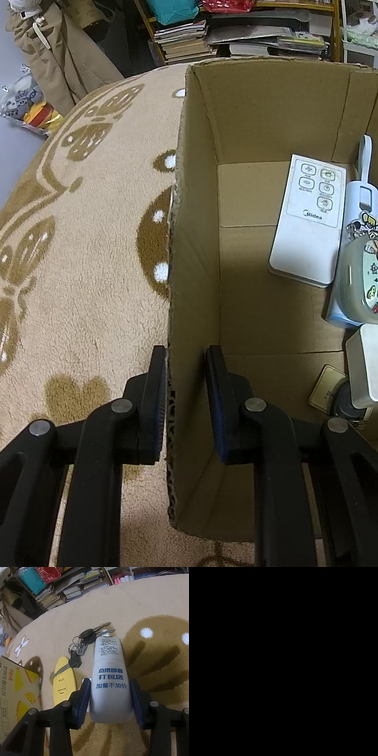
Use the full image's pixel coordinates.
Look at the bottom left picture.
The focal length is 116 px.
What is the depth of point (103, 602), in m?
0.27
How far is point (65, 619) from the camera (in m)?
0.30
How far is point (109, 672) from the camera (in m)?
0.11
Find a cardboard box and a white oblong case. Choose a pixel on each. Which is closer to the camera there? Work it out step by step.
Cardboard box: at (16, 696), depth ≈ 14.7 cm
White oblong case: at (109, 676), depth ≈ 10.8 cm
Comparison: 10.8 < 14.7
Closer: white oblong case
